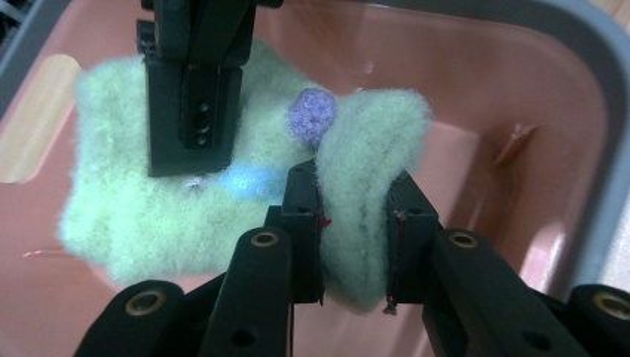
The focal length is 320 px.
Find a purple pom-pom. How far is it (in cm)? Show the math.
Location: (314, 107)
Opposite edges: (297, 137), (325, 92)
Size in the image = sqrt((325 - 297)^2 + (137 - 92)^2) = 53 px
Actual size ≈ 1.6 cm
Depth = focal length * actual size / size in the image = 320 * 1.6 / 53 = 9.7 cm
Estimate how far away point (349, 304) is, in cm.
8.7
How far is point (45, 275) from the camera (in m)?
0.197
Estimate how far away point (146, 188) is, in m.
0.107
